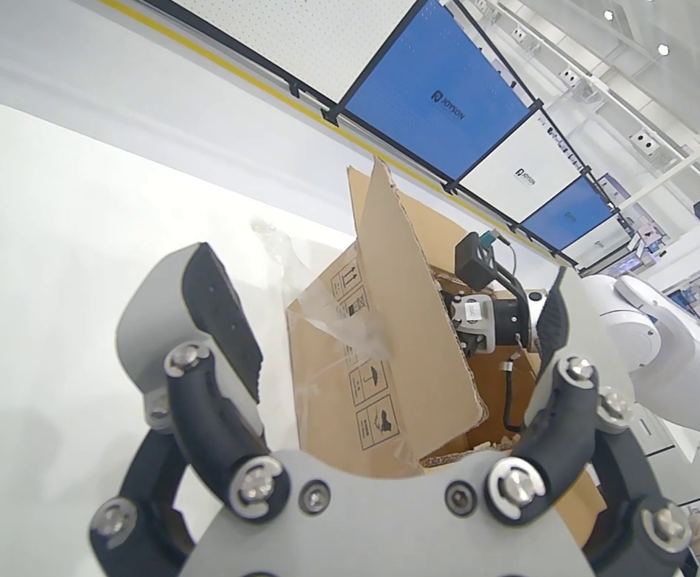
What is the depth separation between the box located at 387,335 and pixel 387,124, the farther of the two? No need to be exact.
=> 228 centimetres
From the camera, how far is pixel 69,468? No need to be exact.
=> 29 centimetres
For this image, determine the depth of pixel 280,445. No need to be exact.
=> 39 centimetres
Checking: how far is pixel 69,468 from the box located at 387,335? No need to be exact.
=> 27 centimetres
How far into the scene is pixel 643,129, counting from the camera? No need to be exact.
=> 495 centimetres
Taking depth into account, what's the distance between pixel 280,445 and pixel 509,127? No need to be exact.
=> 323 centimetres
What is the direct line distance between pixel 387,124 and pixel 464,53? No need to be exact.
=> 74 centimetres
